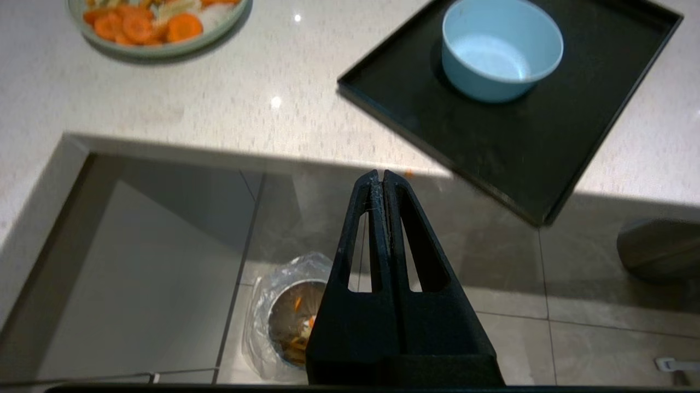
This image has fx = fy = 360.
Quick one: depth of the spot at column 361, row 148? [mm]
357 mm
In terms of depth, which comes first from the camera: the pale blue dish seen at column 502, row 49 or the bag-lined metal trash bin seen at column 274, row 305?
The pale blue dish
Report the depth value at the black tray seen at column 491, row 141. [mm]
354 mm
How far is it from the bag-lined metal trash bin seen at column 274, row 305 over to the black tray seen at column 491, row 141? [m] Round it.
0.62 m
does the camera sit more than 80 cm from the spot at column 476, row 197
No
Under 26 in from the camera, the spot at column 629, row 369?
No
